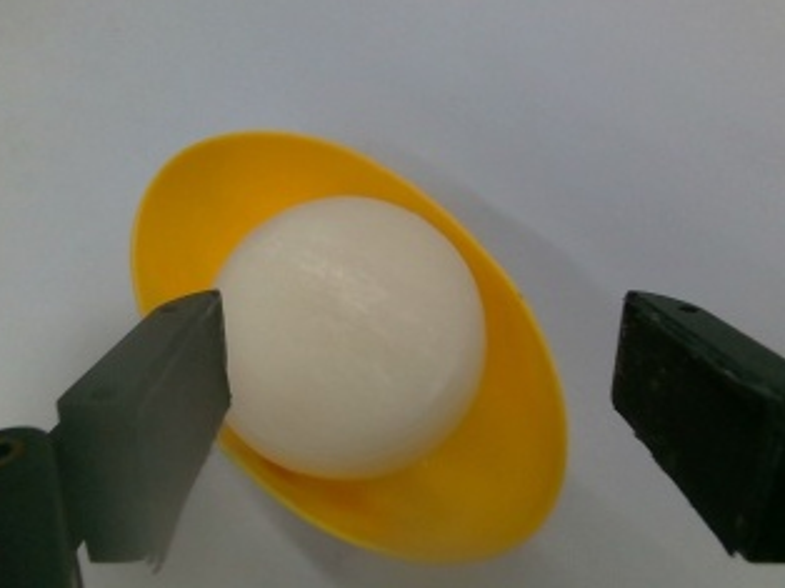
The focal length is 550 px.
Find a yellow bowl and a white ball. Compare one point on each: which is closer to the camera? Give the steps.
Yellow bowl: at (458, 506), depth: about 12.2 cm
White ball: at (353, 316), depth: about 9.8 cm
Comparison: 9.8 < 12.2
Closer: white ball
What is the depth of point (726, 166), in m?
0.192
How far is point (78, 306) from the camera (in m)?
0.199
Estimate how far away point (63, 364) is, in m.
0.191
